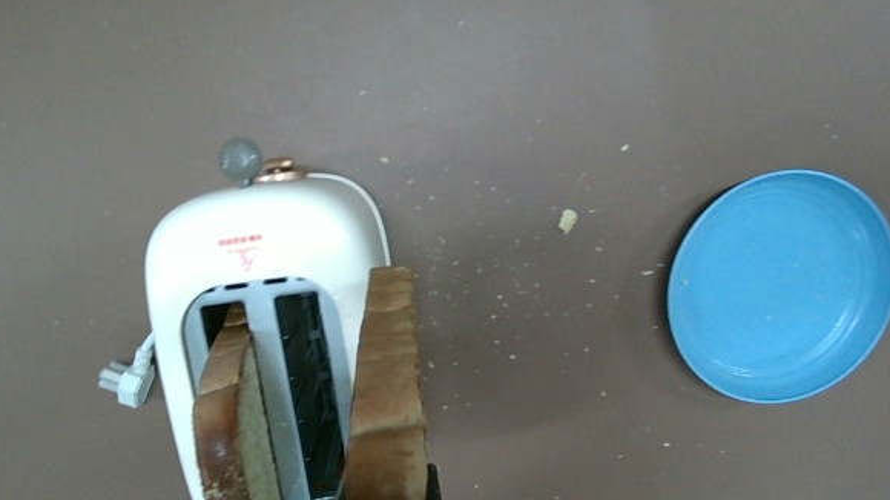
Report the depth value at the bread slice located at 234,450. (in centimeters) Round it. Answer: Approx. 27 cm
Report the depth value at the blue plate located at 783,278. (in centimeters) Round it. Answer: Approx. 51 cm
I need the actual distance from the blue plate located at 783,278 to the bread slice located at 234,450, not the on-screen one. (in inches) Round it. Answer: Approx. 18 in
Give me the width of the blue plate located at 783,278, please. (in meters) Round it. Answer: Approx. 0.20 m
